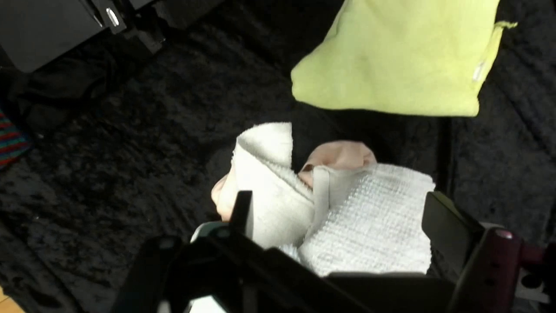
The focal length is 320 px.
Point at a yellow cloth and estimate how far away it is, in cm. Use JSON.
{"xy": [400, 61], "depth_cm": 28.6}
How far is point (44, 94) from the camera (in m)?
1.25
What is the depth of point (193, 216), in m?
0.40
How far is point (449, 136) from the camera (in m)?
0.34
